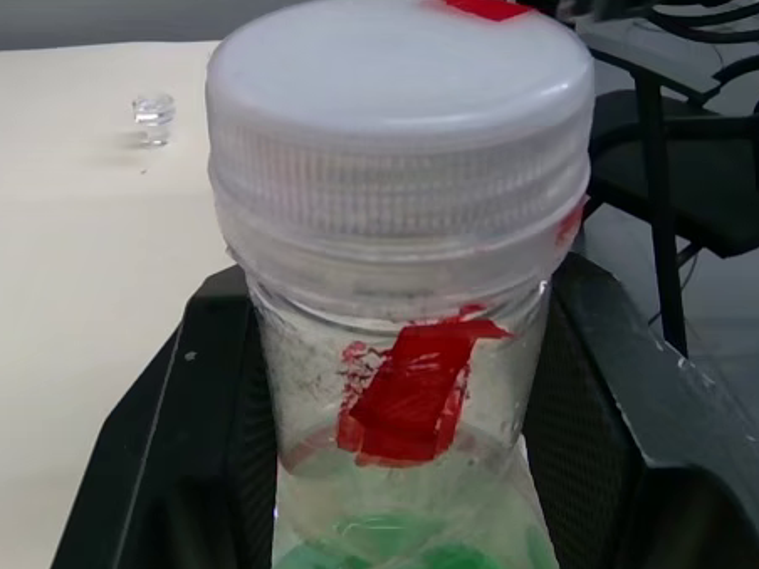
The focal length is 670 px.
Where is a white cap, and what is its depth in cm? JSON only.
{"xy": [398, 135], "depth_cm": 5.2}
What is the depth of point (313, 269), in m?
0.059
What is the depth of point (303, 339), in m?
0.065
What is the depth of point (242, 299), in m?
0.072
